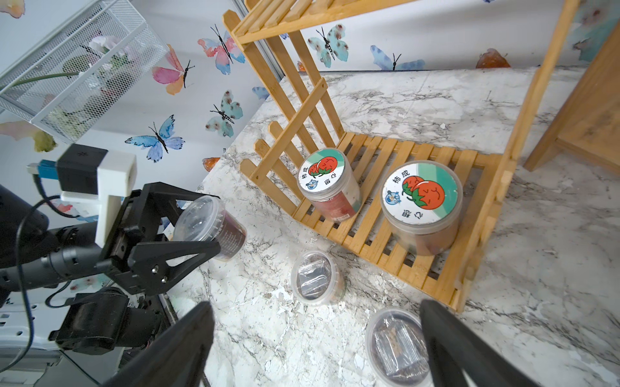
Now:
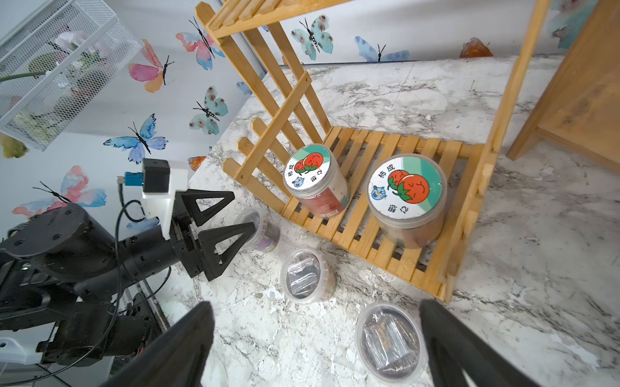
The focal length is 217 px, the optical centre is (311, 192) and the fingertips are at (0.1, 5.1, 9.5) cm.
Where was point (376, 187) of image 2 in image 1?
[390, 192]
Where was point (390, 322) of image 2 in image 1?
[401, 328]
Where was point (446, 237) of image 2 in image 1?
[460, 245]
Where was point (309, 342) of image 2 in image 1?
[317, 345]
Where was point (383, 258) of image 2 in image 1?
[394, 264]
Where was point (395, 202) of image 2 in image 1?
[409, 207]
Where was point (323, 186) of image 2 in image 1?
[336, 190]
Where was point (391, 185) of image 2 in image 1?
[406, 191]
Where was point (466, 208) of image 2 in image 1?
[483, 215]
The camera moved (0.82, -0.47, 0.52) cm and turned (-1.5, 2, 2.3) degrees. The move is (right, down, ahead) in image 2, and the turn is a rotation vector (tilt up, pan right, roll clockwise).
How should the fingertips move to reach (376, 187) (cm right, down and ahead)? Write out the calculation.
Same point in image 1: (390, 192)
Lens distortion: small
Without the rotation = (390, 192) rotated by (1.5, -2, -2.3) degrees = (381, 183)
Parallax in x = 381 - 376 = 5 px, too small to triangulate
Depth ≈ 25.7 cm
Right of the camera = (x - centre x) * depth / focal length = (376 - 311) * 25.7 / 217 = 7.7 cm
Down from the camera = (y - centre y) * depth / focal length = (187 - 192) * 25.7 / 217 = -0.6 cm
From the fingertips = (right, down, depth) - fingertips = (7.7, -0.6, 25.7) - (0.1, 5.1, 9.5) = (7.6, -5.7, 16.2) cm
Would closing now pinch that exact spot? no
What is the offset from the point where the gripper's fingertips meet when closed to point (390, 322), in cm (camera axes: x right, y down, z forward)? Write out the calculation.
Same point in image 1: (401, 328)
Lens distortion: small
Without the rotation = (401, 328) rotated by (1.5, -2, -2.3) degrees = (396, 315)
Parallax in y = 315 - 322 = -7 px, too small to triangulate
Depth ≈ 23.2 cm
Right of the camera ≈ 8.5 cm
Down from the camera ≈ 13.0 cm
From the fingertips = (right, down, depth) - fingertips = (8.5, 13.0, 23.2) - (0.1, 5.1, 9.5) = (8.4, 7.9, 13.7) cm
Would closing now pinch that exact spot? no
